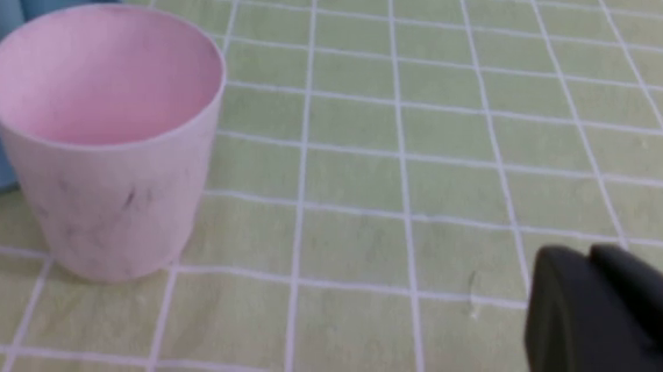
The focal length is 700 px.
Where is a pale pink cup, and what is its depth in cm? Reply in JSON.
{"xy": [101, 93], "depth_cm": 28.0}
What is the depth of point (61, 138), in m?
0.28
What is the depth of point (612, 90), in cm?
40.9
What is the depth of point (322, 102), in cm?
37.0
